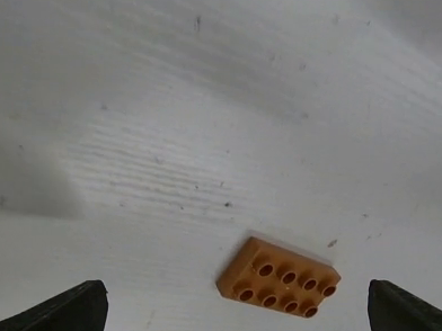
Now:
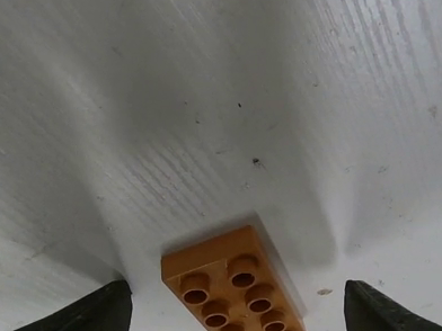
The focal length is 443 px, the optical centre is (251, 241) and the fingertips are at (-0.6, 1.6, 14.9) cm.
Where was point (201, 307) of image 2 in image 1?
[256, 298]
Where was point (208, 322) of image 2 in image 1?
[266, 304]
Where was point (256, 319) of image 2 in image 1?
[296, 285]
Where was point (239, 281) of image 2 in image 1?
[264, 272]
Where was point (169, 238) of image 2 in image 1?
[212, 271]
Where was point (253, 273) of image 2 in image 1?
[269, 263]
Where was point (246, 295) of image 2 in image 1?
[278, 276]
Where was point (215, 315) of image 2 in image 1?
[268, 298]
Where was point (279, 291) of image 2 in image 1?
[295, 262]
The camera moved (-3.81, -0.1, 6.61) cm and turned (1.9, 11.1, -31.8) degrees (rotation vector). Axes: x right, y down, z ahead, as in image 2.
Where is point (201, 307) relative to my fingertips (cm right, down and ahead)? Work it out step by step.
Same point in image 1: (256, 298)
Lens distortion: small
Corrected for the turn = (256, 298) rotated by (-1.9, -11.1, 31.8) degrees = (137, 284)
Shift in x = 137 - 201 = -64 px
Pixels from centre = 137 - 251 = -114 px
Depth = (focal length * move right - pixels from centre * move ahead) / shift = (443 * (-3.81) - (-114) * 6.61) / (-64) = (-1687.83 - (-753.54)) / (-64) = -934.29 / (-64) = 14.6 cm
Right of the camera = (x - centre x) * depth / focal length = (201 - 251) * 14.6 / 443 = -1.6 cm
Down from the camera = (y - centre y) * depth / focal length = (307 - 241) * 14.6 / 443 = 2.2 cm
Offset = (right, down, depth) - fingertips = (-1.6, 2.2, 14.6) - (-0.6, 1.6, 14.9) = (-1.0, 0.6, -0.3) cm
Would the fingertips close on that exact spot? yes
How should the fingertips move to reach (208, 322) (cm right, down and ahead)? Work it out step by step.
Same point in image 1: (266, 304)
Lens distortion: small
Corrected for the turn = (266, 304) rotated by (-1.9, -11.1, 31.8) degrees = (143, 294)
Shift in x = 143 - 208 = -65 px
Pixels from centre = 143 - 251 = -108 px
Depth = (focal length * move right - pixels from centre * move ahead) / shift = (443 * (-3.81) - (-108) * 6.61) / (-65) = (-1687.83 - (-713.88)) / (-65) = -973.95 / (-65) = 15.0 cm
Right of the camera = (x - centre x) * depth / focal length = (208 - 251) * 15.0 / 443 = -1.5 cm
Down from the camera = (y - centre y) * depth / focal length = (322 - 241) * 15.0 / 443 = 2.7 cm
Offset = (right, down, depth) - fingertips = (-1.5, 2.7, 15.0) - (-0.6, 1.6, 14.9) = (-0.9, 1.1, 0.1) cm
Would the fingertips close on that exact spot? yes
